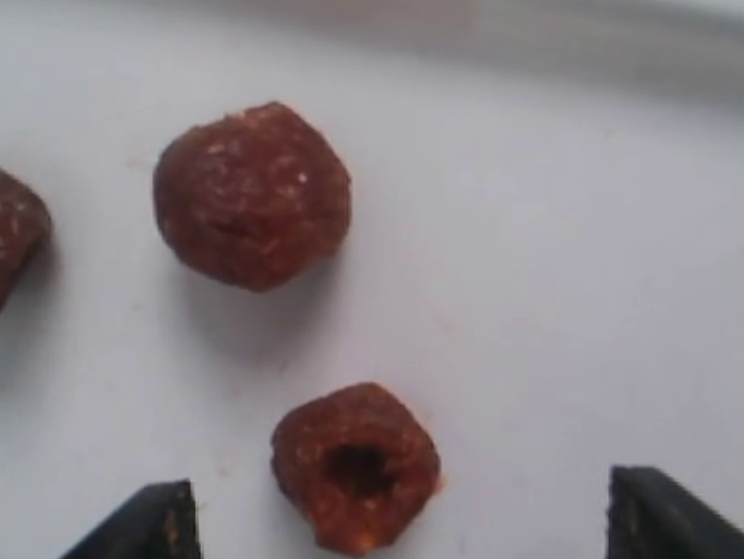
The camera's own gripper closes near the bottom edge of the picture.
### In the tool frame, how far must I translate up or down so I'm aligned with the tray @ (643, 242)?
It's 3.4 cm up.

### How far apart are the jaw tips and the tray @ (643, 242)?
Around 6.2 cm to the tray @ (643, 242).

